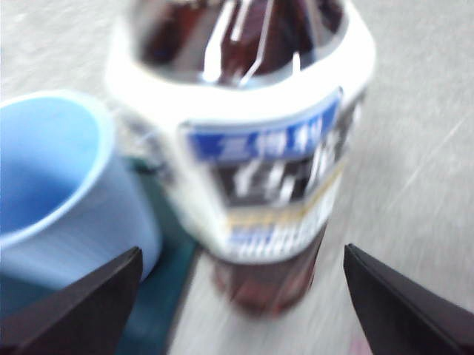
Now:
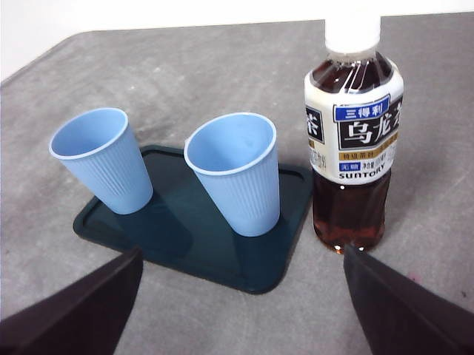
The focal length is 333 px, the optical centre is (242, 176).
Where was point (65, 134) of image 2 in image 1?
out of view
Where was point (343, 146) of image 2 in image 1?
[228, 209]
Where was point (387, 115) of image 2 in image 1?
[331, 137]
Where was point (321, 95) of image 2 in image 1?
[144, 88]
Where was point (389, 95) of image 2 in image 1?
[339, 93]
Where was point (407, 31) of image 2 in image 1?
out of view
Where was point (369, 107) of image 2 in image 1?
[286, 132]
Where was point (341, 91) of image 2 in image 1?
[203, 78]
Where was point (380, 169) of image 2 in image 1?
[312, 231]
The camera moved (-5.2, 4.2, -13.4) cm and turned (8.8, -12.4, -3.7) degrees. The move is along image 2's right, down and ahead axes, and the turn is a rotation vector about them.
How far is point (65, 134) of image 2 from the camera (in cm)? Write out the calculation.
In image 1: out of view, so can't triangulate
Estimated depth: about 35.3 cm
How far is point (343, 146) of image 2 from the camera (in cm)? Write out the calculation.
In image 1: (228, 209)
Lens distortion: small
Without the rotation = (228, 209) rotated by (-8.8, 12.4, 3.7) degrees = (297, 264)
Parallax in y = 264 - 146 = 118 px
Pixels from centre = 264 - 176 = 88 px
Depth = (focal length * move down - pixels from centre * move ahead) / parallax = (333 * 4.2 - 88 * (-13.4)) / 118 = (1398.6 - (-1179.2)) / 118 = 2577.8 / 118 = 21.8 cm
